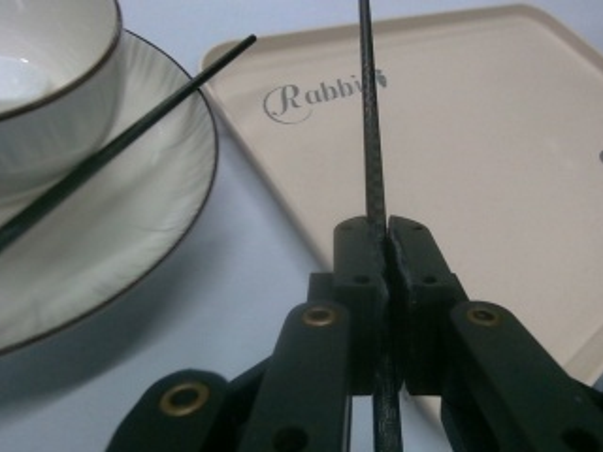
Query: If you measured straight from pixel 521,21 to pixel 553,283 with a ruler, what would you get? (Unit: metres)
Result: About 0.309 m, straight-line.
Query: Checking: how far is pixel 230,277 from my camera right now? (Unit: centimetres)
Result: The camera is 18.3 cm from pixel 230,277.
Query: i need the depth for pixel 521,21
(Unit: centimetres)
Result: It's 39.3 cm away.
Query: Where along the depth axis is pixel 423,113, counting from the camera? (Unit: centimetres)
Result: It's 27.4 cm away.
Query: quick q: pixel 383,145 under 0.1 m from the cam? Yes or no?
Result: No
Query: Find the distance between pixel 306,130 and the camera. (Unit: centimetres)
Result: I'd estimate 24.1 cm.
